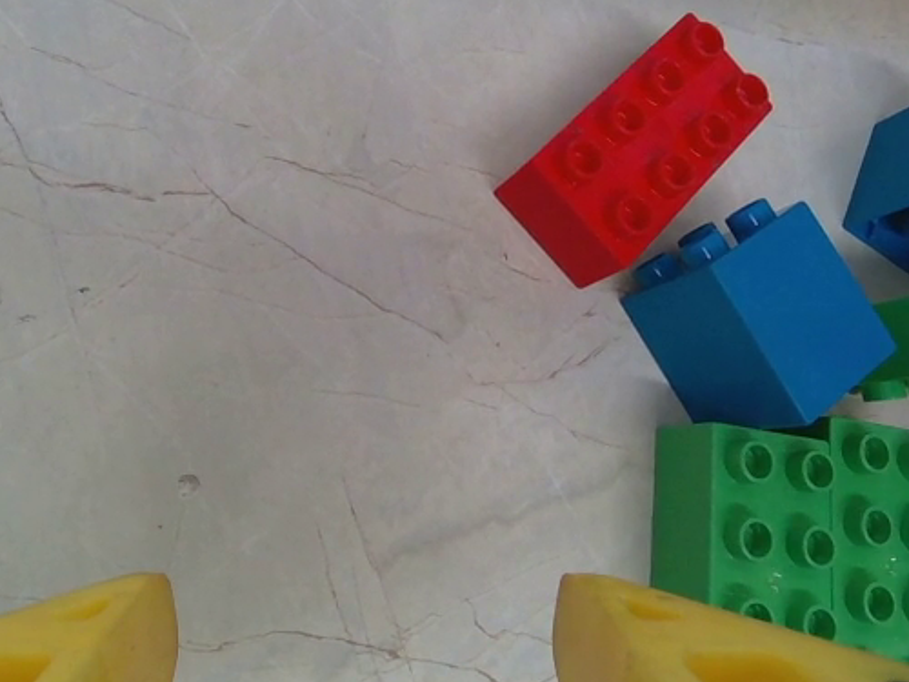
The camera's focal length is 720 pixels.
Prompt: If the red lego near [602, 188] were pushed a little toward the right edge of the frame, would it get farther from the centre? Answer in JSON.
Response: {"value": "yes"}

Prompt: After a horizontal flip of the picture, which one should I tell a viewer is the leftmost, the blue lego near [760, 328] or the red lego near [602, 188]? Answer in JSON.
Response: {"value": "the blue lego"}

Prompt: Sliding the blue lego near [760, 328] straight sideways out of the frame, which way is the longer trip, left or right? Answer in JSON.
Response: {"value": "left"}

